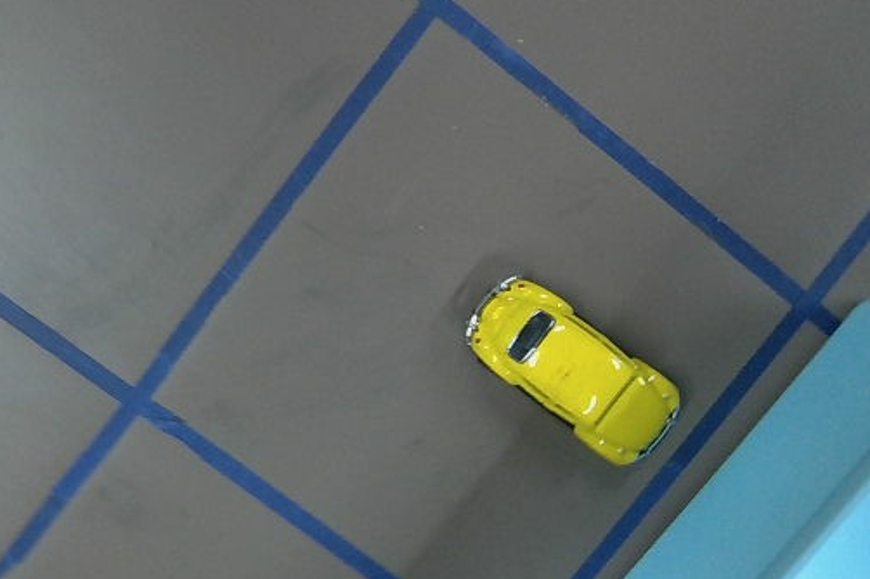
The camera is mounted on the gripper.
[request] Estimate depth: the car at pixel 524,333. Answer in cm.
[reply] ~37.4 centimetres
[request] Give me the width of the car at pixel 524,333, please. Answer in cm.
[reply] ~4.2 centimetres
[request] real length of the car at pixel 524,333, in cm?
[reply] ~10.8 centimetres
